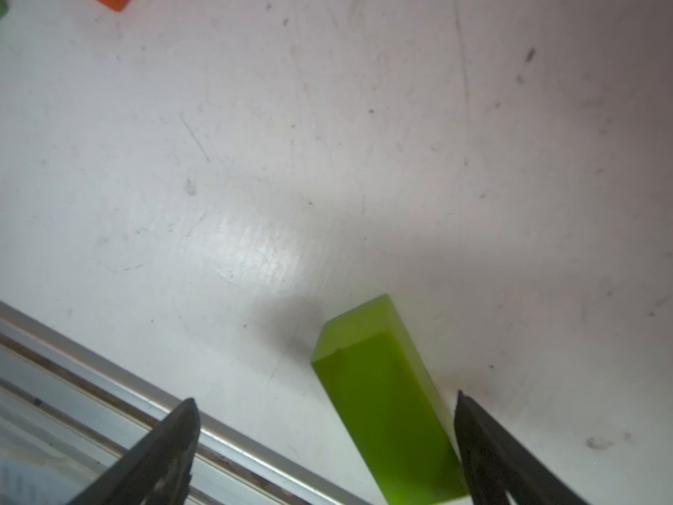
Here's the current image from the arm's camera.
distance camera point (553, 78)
93 mm
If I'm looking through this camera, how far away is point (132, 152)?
123 mm
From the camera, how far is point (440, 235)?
108 mm
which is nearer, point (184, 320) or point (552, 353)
point (552, 353)
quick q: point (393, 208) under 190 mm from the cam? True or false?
true
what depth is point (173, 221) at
127 mm
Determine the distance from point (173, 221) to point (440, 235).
115 mm
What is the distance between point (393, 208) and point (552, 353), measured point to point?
80 mm
